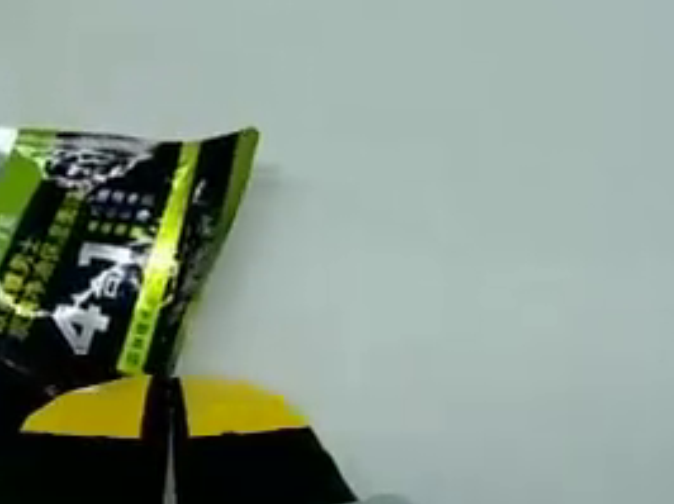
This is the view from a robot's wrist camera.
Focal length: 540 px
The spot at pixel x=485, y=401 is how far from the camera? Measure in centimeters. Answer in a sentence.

The spot at pixel x=485, y=401 appears at a camera distance of 13.2 cm.

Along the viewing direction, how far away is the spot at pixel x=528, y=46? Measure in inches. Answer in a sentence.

Measured from the camera, the spot at pixel x=528, y=46 is 6.7 in away.

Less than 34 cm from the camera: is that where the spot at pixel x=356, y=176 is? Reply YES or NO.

YES

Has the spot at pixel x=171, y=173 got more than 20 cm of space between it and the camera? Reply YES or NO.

NO

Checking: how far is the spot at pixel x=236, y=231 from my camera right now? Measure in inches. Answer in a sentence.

The depth of the spot at pixel x=236, y=231 is 5.9 in.

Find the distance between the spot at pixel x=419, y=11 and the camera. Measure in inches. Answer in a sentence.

The z-distance from the camera to the spot at pixel x=419, y=11 is 7.0 in.

